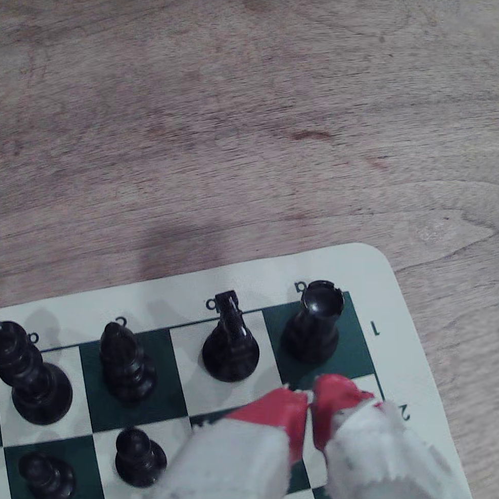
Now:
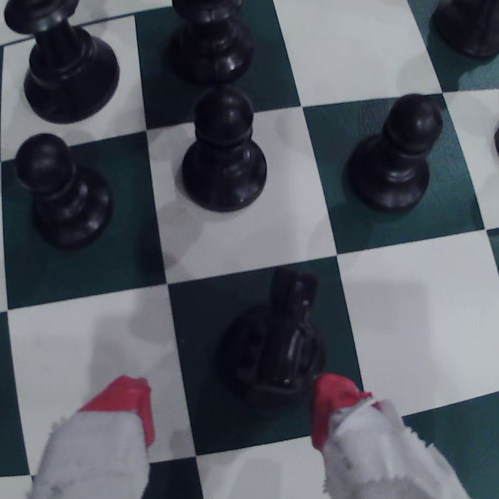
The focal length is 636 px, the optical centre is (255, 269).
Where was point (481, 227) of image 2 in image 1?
[308, 487]
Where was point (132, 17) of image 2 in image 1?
[77, 347]
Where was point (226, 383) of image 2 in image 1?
out of view
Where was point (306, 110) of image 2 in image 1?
[191, 418]
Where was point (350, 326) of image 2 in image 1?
out of view
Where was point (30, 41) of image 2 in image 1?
hidden
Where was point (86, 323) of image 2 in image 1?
out of view
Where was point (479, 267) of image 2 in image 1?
out of view
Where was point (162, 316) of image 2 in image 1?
out of view
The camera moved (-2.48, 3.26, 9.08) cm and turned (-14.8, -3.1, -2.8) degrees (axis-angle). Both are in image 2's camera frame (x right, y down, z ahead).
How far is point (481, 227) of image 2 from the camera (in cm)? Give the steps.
Same point in image 1: (308, 487)
Lens distortion: too large to triangulate
Depth ≈ 14.3 cm
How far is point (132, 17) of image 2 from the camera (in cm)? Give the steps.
Same point in image 1: (77, 347)
Lens distortion: too large to triangulate
Depth ≈ 15.5 cm
